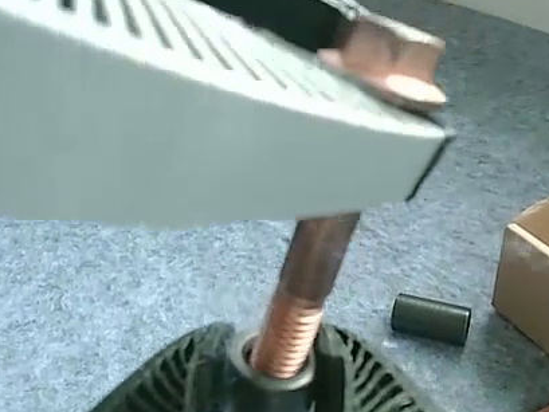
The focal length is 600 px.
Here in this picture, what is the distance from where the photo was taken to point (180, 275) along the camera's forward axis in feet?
1.080

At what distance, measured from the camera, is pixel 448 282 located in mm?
305

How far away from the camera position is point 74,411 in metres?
0.266

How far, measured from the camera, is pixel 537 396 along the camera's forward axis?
0.806 ft

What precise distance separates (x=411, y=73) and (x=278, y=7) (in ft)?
0.085

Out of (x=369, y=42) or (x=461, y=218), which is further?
(x=461, y=218)

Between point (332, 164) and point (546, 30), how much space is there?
530mm

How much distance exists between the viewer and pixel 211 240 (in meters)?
0.350

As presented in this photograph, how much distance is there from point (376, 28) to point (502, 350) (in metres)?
0.213

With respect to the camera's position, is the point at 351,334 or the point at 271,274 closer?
the point at 351,334

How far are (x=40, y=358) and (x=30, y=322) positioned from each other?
0.088ft

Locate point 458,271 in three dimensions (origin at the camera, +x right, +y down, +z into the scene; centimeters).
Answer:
(9.6, 3.4, 30.9)

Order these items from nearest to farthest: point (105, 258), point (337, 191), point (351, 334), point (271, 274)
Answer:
point (337, 191) < point (351, 334) < point (271, 274) < point (105, 258)

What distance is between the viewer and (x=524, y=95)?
17.73 inches

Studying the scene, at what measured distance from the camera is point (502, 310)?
27.9 cm

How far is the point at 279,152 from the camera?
6.4 centimetres

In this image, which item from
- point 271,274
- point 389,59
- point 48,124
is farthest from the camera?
point 271,274

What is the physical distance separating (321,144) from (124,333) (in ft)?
0.835

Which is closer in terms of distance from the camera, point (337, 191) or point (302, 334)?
point (337, 191)

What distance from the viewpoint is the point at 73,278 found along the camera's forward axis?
33.6cm

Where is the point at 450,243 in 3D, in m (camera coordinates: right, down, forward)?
(0.097, 0.021, 0.327)

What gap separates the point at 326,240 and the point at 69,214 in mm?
57

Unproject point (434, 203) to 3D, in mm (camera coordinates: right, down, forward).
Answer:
(96, -2, 358)
